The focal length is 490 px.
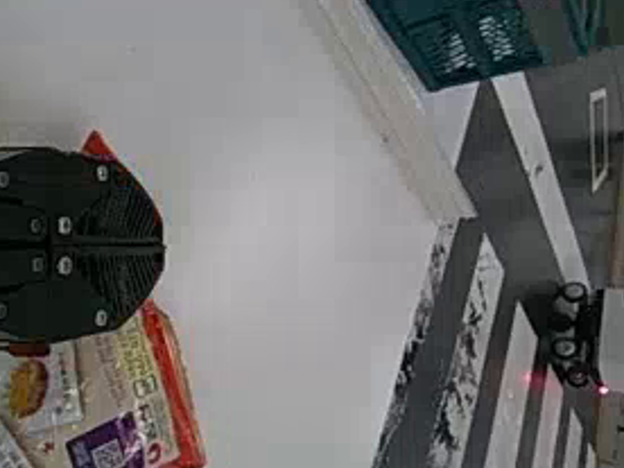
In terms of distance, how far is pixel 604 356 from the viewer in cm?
361.8

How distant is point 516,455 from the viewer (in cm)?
314.0

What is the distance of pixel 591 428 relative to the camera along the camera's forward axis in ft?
16.583

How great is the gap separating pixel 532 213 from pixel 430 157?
10.991 feet

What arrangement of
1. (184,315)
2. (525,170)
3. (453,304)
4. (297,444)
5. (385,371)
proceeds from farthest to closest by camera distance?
(525,170), (453,304), (385,371), (297,444), (184,315)

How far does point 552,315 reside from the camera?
3893mm

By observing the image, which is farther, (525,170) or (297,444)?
(525,170)

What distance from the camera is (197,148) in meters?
0.307

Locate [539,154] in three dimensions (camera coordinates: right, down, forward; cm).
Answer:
(170.4, -59.4, 367.1)

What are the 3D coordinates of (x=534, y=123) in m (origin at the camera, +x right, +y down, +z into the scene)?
(1.644, -0.819, 3.616)

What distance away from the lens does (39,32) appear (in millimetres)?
236

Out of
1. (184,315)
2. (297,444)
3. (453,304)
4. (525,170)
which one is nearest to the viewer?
(184,315)

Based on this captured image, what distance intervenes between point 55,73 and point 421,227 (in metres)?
0.380

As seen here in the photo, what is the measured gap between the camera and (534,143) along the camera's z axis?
141.91 inches

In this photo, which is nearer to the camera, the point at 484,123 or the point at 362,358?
the point at 362,358

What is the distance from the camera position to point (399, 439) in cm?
197.5

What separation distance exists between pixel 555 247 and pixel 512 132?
128.9 cm

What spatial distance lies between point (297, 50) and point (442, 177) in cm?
20.7

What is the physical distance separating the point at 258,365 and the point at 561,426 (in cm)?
458.0

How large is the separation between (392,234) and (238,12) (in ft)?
0.811

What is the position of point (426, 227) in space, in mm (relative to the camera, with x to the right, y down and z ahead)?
(124, -7, 534)

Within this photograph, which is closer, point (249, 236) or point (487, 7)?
point (249, 236)

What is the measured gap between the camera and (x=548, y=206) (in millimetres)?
3835
